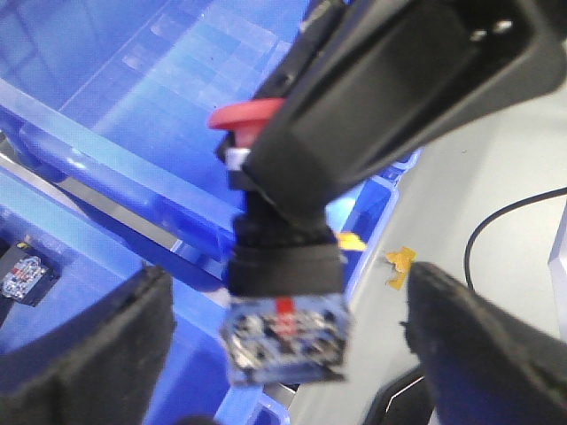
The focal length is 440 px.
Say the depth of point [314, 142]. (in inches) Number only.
4.7
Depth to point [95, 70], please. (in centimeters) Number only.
49.5
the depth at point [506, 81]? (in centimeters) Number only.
10.6
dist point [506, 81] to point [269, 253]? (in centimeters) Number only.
8.1
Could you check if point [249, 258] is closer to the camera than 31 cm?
yes
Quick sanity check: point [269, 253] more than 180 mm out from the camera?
no
